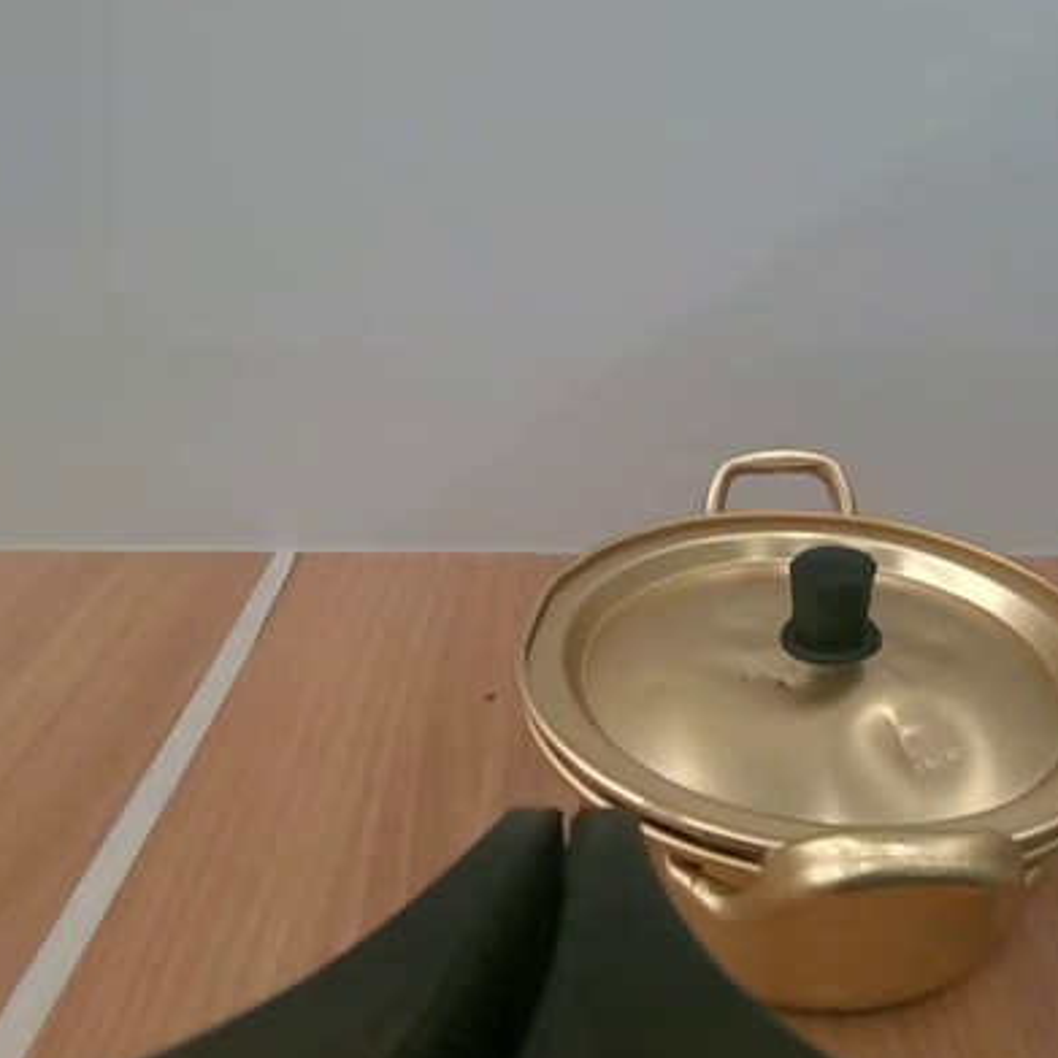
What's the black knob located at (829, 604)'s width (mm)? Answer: ~21 millimetres
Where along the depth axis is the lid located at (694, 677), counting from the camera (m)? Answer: ~0.278 metres
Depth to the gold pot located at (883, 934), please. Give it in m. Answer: ~0.224 metres
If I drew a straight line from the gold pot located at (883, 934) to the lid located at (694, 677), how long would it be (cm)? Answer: ~8.4 centimetres
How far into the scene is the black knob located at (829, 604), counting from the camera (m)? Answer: ~0.276 metres
